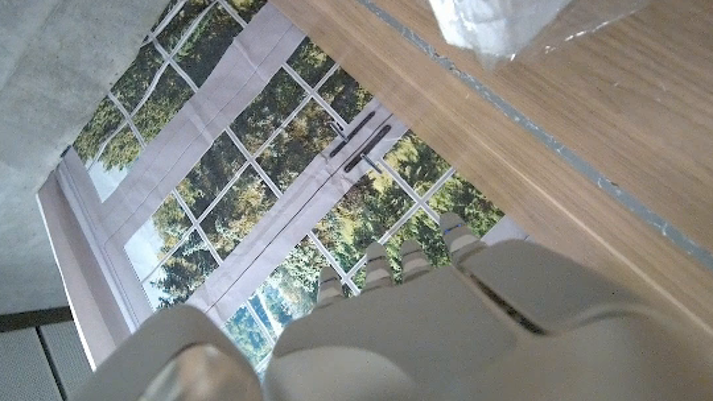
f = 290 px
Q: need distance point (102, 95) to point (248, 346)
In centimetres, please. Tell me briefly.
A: I'd say 82.7 centimetres.
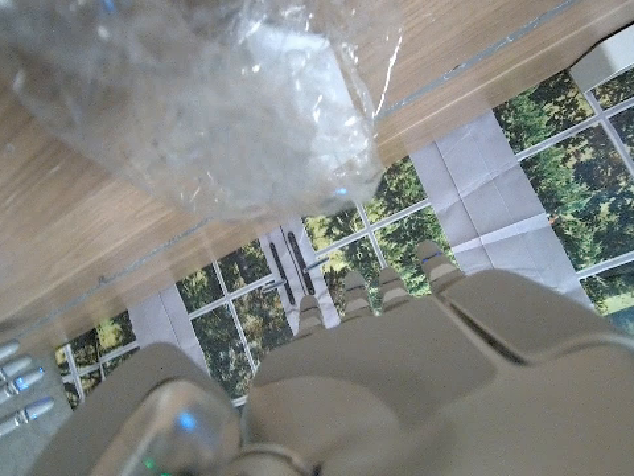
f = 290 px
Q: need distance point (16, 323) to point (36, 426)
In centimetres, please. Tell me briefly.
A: I'd say 56.4 centimetres.
